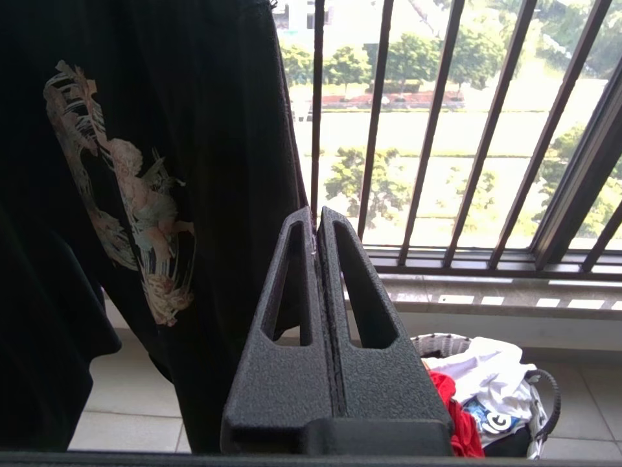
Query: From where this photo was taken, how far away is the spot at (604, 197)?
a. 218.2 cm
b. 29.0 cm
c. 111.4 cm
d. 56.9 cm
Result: c
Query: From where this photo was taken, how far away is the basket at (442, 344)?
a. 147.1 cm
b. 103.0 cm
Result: b
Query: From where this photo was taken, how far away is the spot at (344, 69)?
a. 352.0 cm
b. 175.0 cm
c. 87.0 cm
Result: c
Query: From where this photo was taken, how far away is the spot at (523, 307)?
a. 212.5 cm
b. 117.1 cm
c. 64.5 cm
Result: b
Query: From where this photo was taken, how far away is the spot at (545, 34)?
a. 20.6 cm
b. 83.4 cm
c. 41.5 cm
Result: b
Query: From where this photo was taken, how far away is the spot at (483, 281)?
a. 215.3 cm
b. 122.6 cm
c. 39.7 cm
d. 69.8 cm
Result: b
